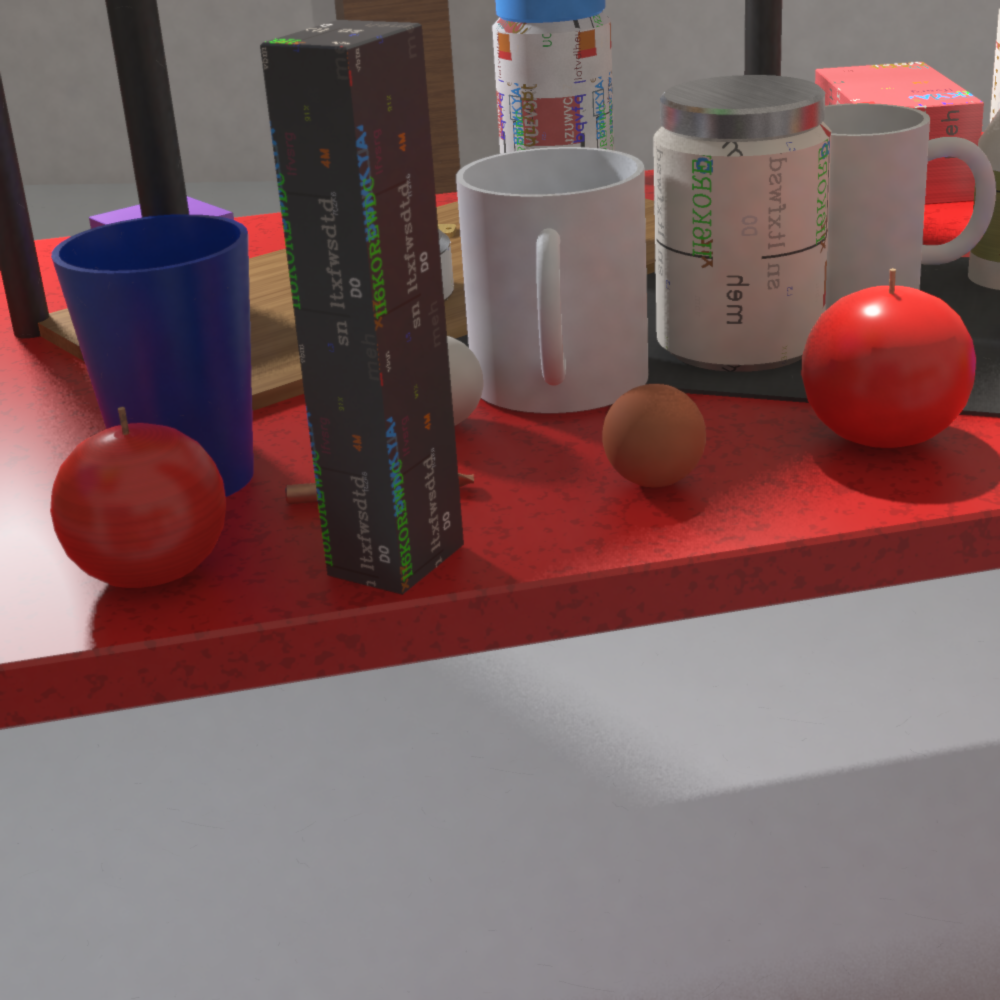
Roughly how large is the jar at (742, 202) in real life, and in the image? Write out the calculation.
Real size ≈ 14.2 cm
Edge pixels: (742, 75), (742, 371)
Size in the image = 371 − 75 = 296 px
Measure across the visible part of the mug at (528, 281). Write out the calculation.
Real size ≈ 8.3 cm
Edge pixels: (464, 286), (645, 274)
Size in the image = √((645 − 464)² + (286 − 274)²) = 181 px
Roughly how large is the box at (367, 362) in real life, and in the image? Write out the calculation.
Real size ≈ 20.5 cm
Edge pixels: (339, 20), (386, 590)
Size in the image = √((386 − 339)² + (590 − 20)²) = 572 px
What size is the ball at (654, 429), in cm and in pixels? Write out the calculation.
Real size ≈ 4.2 cm
Edge pixels: (654, 384), (654, 486)
Size in the image = 486 − 384 = 102 px
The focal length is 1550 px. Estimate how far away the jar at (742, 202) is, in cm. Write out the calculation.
Depth = focal length × real size / size in the image = 1550 × 14.2 / 296 = 74.4 cm
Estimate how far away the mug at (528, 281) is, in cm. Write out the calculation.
Depth = focal length × real size / size in the image = 1550 × 8.3 / 181 = 71.1 cm
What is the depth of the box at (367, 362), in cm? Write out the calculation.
Depth = focal length × real size / size in the image = 1550 × 20.5 / 572 = 55.6 cm
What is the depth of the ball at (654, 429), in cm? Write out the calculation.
Depth = focal length × real size / size in the image = 1550 × 4.2 / 102 = 63.8 cm
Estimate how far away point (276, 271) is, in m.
0.92
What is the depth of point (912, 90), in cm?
99.7
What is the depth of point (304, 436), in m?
0.72
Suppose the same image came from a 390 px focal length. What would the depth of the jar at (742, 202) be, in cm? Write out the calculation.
Depth = focal length × real size / size in the image = 390 × 14.2 / 296 = 18.7 cm
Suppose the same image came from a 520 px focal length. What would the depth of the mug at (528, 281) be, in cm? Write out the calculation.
Depth = focal length × real size / size in the image = 520 × 8.3 / 181 = 23.8 cm
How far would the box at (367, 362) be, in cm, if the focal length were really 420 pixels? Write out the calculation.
Depth = focal length × real size / size in the image = 420 × 20.5 / 572 = 15.1 cm
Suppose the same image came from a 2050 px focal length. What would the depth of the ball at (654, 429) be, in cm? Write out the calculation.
Depth = focal length × real size / size in the image = 2050 × 4.2 / 102 = 84.4 cm
